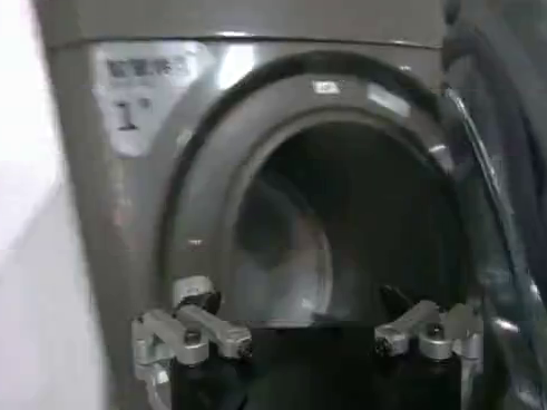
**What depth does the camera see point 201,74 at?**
44.1 cm, roughly.

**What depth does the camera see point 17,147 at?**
98.7 cm, roughly.

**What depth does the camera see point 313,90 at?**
48.0 cm, roughly.

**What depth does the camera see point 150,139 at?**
41.0 cm, roughly.

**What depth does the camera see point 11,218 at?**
95.4 cm, roughly.

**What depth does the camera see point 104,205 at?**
38.9 cm, roughly.

